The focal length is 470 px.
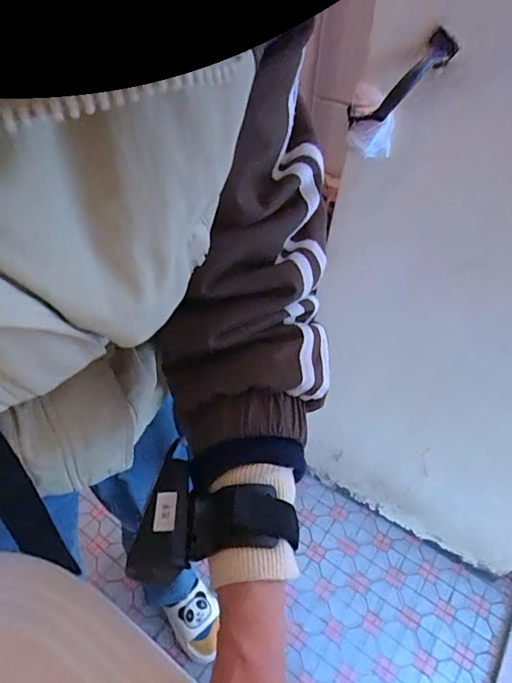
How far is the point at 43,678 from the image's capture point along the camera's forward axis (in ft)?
0.957

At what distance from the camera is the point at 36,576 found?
0.317 metres

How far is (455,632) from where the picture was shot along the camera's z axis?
1.042 metres

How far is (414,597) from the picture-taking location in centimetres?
108.3

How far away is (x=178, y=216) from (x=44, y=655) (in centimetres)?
29.0

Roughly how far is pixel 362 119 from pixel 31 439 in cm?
59.6

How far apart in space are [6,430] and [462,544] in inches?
42.88

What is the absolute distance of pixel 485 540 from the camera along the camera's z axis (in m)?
1.051

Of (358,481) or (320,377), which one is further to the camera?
(358,481)

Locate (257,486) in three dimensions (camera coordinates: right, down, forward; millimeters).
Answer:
(1, 87, 280)

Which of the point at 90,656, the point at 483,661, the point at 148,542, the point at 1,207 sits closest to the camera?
the point at 1,207

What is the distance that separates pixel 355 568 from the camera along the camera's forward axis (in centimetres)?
112.7

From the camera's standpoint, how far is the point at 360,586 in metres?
1.091

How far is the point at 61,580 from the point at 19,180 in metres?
0.275

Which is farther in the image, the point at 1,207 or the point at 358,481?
the point at 358,481

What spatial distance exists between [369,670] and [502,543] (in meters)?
0.393

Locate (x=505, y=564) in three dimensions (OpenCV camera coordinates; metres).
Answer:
(0.561, 0.501, 1.053)

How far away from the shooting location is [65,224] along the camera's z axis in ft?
0.577

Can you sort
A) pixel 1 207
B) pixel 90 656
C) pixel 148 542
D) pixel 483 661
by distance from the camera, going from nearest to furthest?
pixel 1 207 → pixel 148 542 → pixel 90 656 → pixel 483 661

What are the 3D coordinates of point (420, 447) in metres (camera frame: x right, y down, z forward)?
(0.373, 0.240, 1.058)

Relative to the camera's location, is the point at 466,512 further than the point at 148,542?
Yes

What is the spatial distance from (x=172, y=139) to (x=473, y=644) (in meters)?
1.235

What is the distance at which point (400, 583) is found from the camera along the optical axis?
110.3cm
